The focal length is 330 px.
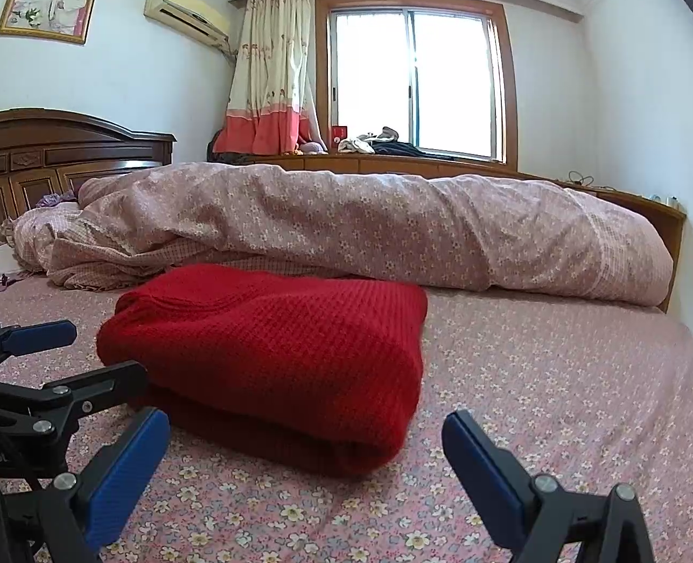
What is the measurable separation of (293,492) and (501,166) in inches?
106.02

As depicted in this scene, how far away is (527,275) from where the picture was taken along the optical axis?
453 mm

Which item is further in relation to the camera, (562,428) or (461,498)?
(562,428)

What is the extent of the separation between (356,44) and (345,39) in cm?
11.5

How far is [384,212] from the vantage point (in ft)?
1.47

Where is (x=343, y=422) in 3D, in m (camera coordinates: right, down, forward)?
(0.000, 0.070, 0.154)

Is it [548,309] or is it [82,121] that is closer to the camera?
[548,309]

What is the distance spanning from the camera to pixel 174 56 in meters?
1.68

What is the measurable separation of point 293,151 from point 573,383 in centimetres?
235.2

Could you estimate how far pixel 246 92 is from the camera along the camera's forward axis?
2.28 metres

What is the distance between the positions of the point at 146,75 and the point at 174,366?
7.216 ft

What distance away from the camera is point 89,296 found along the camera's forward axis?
42.9 cm

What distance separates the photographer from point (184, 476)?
154 millimetres

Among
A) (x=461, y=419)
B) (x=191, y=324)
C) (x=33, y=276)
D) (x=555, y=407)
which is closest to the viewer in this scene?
(x=461, y=419)

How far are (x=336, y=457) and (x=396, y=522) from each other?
5.3 cm

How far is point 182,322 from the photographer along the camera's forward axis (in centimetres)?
19.6

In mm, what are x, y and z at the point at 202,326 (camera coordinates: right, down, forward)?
(-87, 27, 185)

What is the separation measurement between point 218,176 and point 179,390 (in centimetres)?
41.0

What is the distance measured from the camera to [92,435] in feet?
0.56

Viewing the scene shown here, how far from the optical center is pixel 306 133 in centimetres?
239.8

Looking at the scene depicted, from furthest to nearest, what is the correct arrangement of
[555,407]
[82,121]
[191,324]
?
1. [82,121]
2. [555,407]
3. [191,324]

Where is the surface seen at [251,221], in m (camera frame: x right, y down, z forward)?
(-0.133, -0.087, 0.450)

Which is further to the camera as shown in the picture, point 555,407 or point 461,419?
point 555,407
